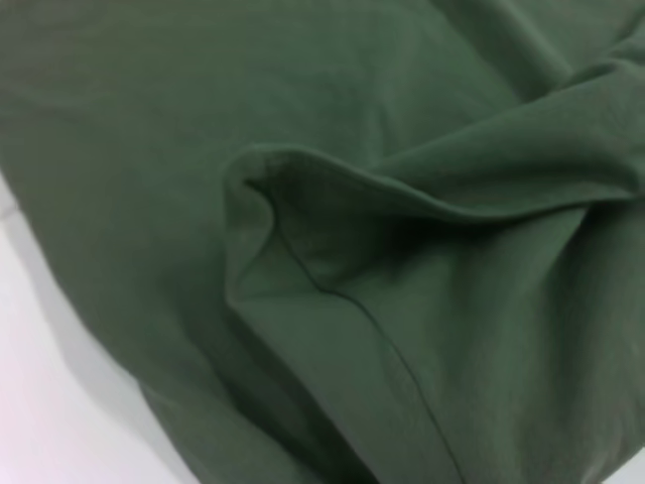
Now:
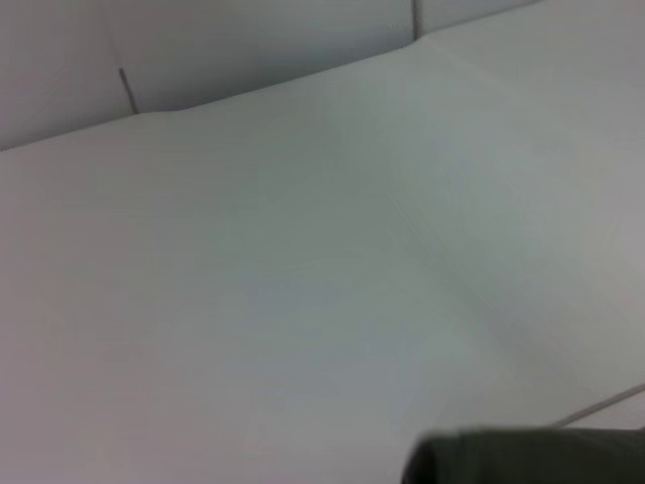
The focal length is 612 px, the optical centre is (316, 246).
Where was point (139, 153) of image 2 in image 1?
out of view
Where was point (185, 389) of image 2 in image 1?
out of view
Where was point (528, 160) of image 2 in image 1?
out of view
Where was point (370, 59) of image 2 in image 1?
out of view
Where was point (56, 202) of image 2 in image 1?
out of view
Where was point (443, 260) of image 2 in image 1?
out of view
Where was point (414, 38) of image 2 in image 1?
out of view
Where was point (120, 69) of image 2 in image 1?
out of view
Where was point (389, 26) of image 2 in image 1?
out of view
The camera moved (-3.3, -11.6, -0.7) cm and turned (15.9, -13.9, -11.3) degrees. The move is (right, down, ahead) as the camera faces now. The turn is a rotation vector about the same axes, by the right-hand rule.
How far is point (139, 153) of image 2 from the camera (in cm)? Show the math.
Same point in image 1: out of view, so can't triangulate
Estimated depth ~ 68.2 cm
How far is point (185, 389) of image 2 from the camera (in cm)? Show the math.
Same point in image 1: out of view, so can't triangulate
Estimated depth ~ 40.6 cm
